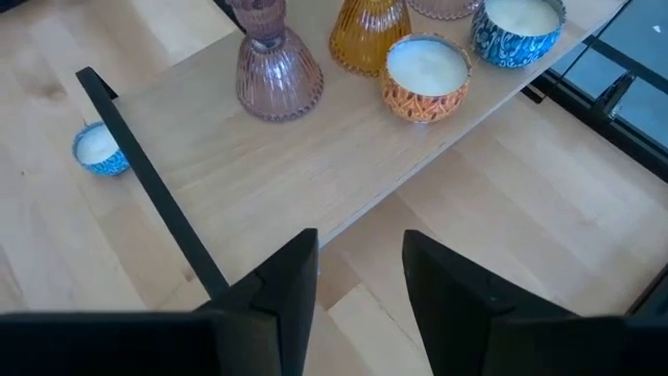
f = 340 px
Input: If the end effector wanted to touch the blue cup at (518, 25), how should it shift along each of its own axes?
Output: 122 mm right, 81 mm up and 173 mm forward
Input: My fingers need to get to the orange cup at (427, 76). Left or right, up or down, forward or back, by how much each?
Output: 52 mm right, 46 mm up and 144 mm forward
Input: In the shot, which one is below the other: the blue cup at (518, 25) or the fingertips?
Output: the fingertips
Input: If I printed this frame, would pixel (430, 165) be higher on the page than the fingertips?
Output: yes
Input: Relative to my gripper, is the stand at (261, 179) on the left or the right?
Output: left
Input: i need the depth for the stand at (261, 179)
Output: ~237 mm
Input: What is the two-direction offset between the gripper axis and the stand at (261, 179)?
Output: 61 mm left and 21 mm down
